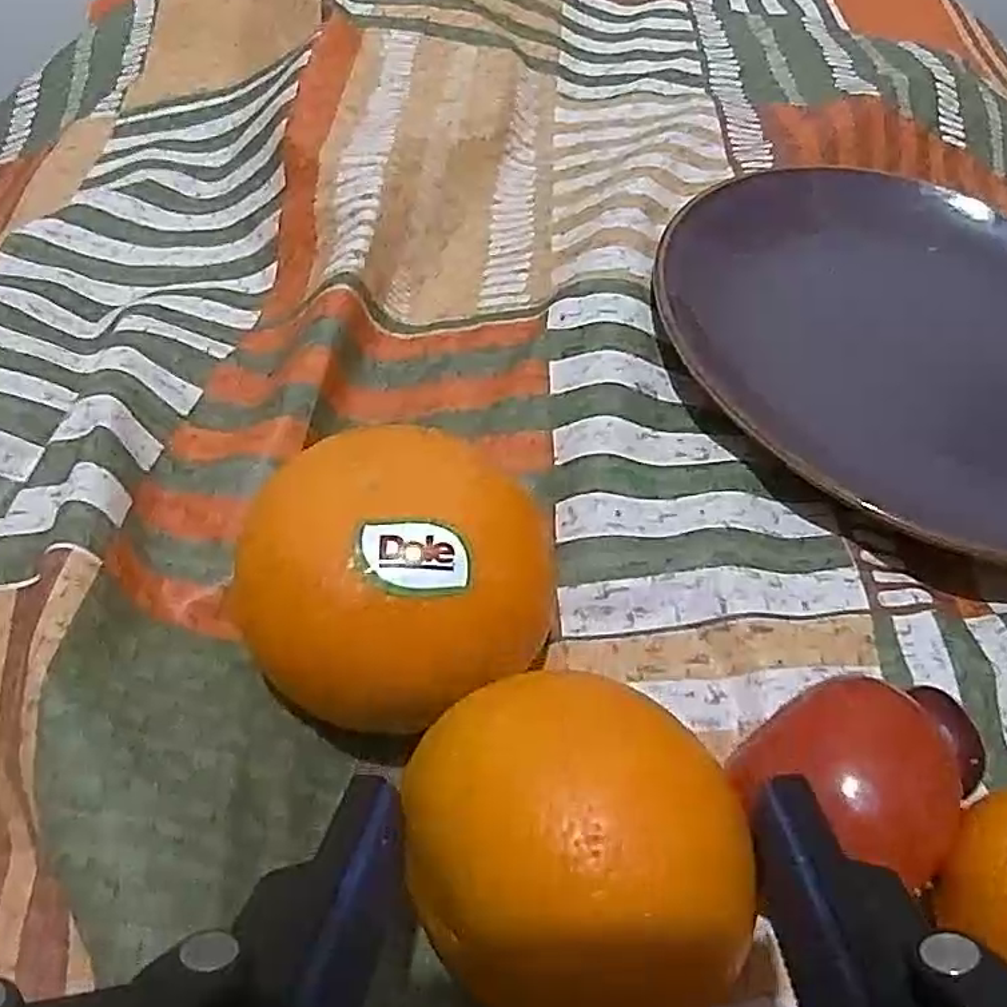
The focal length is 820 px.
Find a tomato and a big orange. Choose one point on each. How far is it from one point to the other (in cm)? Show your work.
Tomato: at (882, 769), depth ≈ 13.1 cm
Big orange: at (391, 570), depth ≈ 14.1 cm
Difference in the image plane ≈ 9.1 cm
Depth difference = 14.1 - 13.1 = 1.0 cm
Total distance = sqrt(difference in the image plane^2 + depth difference^2) = sqrt(9.1^2 + 1.0^2) = 9.2 cm
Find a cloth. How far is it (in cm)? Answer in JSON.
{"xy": [369, 160], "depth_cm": 24.8}
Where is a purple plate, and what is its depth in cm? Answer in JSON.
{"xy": [955, 377], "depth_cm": 24.2}
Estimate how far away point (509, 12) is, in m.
0.34
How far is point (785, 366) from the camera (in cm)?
22.9
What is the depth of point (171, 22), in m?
0.33
